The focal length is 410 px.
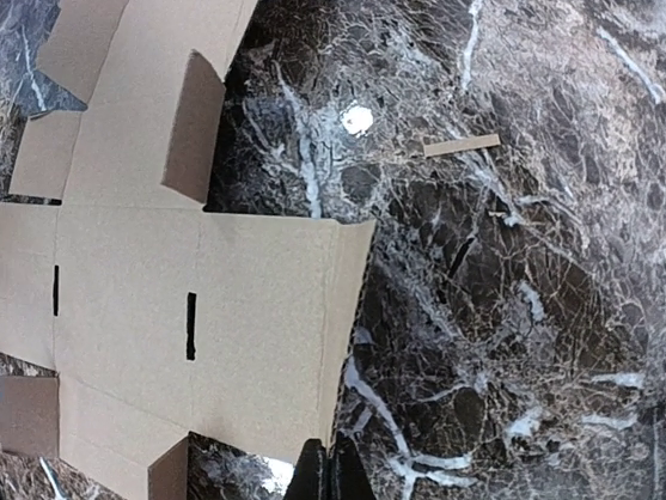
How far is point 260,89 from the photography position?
0.180 metres

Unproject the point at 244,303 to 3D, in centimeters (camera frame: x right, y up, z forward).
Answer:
(-3.7, -2.2, 16.6)

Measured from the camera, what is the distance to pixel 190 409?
172 millimetres

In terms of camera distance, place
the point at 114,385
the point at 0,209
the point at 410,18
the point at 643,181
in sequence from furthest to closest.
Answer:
the point at 0,209 → the point at 114,385 → the point at 410,18 → the point at 643,181

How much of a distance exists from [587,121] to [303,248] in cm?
12.7

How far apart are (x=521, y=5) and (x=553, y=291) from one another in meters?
0.125

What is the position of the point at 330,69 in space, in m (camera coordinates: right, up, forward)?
(-0.001, 0.080, 0.170)

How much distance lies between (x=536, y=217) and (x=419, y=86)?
71 millimetres

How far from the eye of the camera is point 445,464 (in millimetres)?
140

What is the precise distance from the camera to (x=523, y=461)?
5.16 inches

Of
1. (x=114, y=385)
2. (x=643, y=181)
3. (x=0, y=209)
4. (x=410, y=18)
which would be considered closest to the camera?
(x=643, y=181)

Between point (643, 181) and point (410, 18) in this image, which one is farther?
point (410, 18)

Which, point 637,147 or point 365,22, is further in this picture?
point 365,22

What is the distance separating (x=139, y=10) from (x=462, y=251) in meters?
0.230

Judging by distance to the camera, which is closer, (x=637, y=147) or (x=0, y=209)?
(x=637, y=147)

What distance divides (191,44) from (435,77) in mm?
128

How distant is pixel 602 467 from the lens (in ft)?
0.396

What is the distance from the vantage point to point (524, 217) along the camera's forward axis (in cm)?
14.1

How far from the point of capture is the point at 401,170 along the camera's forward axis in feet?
0.515

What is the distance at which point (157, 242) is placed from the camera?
0.181 m

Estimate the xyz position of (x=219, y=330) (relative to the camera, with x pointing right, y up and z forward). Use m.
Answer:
(-0.049, -0.035, 0.169)

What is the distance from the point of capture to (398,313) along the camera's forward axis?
152 millimetres

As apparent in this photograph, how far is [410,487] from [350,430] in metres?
0.034
